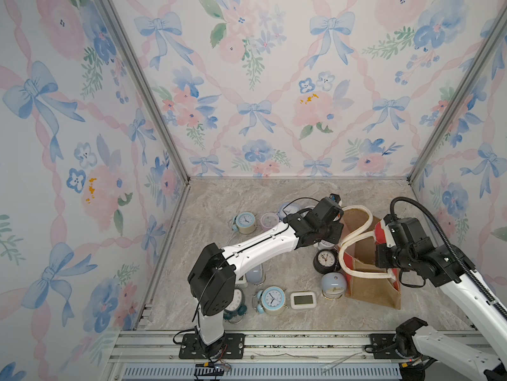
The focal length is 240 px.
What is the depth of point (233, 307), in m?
0.800
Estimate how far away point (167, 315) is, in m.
0.820
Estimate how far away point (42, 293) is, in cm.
52.1
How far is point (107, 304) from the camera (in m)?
0.721
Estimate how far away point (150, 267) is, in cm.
96.8
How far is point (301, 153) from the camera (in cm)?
116.0
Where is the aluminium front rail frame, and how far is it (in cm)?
(270, 349), 76.4 cm
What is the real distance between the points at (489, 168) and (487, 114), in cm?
18.5
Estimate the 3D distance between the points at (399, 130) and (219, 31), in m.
0.816
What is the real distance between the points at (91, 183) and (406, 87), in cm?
110.6
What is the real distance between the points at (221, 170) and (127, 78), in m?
0.538
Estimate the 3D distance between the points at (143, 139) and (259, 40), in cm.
56.5
